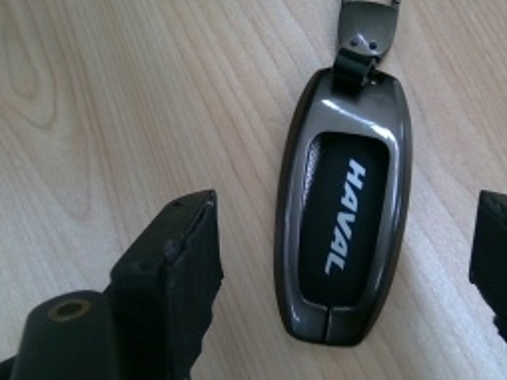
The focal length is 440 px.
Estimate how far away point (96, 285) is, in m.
0.15
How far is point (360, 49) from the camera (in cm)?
14.8
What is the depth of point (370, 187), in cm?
13.8
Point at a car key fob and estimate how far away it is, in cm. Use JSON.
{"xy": [346, 171], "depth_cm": 13.8}
